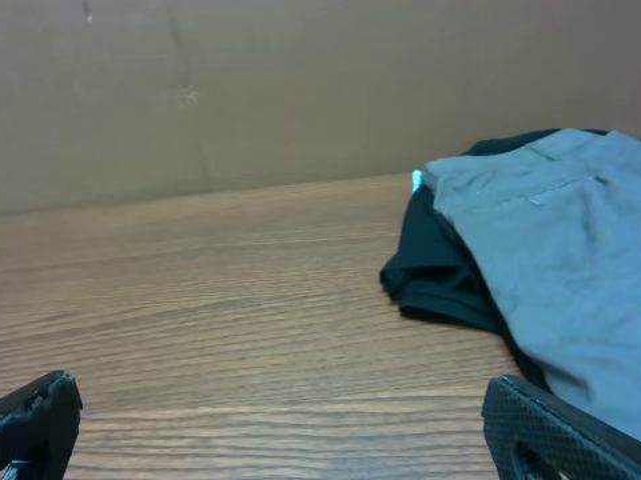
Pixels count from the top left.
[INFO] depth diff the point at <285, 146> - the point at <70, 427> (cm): 51.8
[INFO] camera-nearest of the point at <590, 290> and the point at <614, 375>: point at <614, 375>
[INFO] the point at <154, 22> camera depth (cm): 50.9
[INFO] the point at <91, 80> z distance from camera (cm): 53.2
